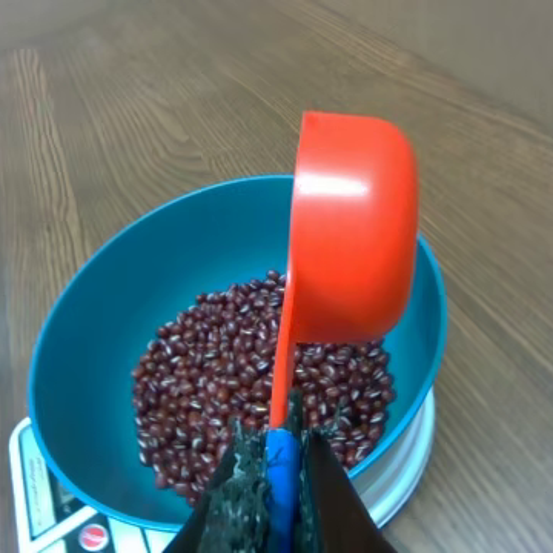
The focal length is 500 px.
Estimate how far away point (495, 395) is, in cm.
26.2
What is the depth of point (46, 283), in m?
0.390
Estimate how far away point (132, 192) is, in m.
0.453
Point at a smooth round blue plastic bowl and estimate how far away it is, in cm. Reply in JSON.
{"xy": [205, 243], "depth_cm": 26.9}
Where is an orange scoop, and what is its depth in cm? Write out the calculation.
Pixel: (355, 189)
Opposite edges: (287, 269), (411, 282)
Size in pixels = √((411 - 287)² + (282 - 269)²) = 125 px
Physical size ≈ 2.9 cm
Distance from the camera = focal length × physical size / size in pixels = 500 × 2.9 / 125 = 11.6 cm
